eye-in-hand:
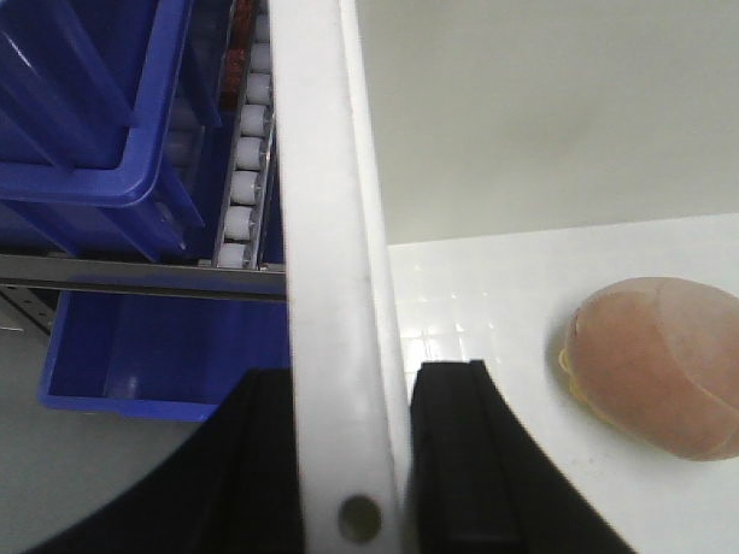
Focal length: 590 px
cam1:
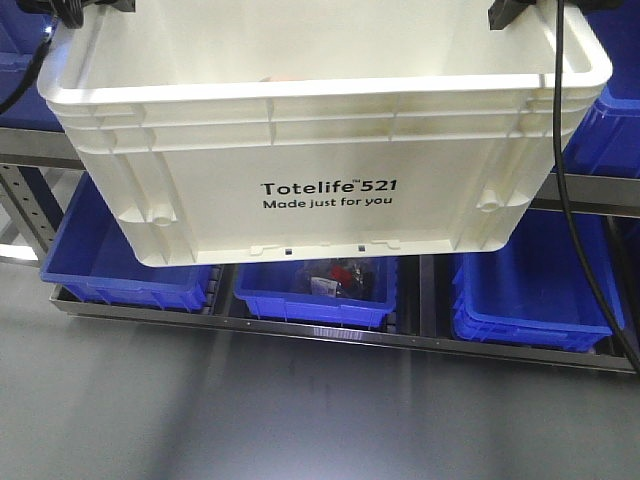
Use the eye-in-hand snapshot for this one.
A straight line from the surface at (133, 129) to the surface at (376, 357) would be 33 centimeters long.
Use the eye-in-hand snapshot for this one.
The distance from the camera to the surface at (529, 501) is 8 centimeters.
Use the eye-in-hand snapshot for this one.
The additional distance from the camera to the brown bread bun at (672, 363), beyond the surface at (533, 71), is 5 centimeters.
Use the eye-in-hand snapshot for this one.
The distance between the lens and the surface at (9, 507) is 103 centimeters.
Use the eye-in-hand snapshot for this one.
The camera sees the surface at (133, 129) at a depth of 36 centimeters.
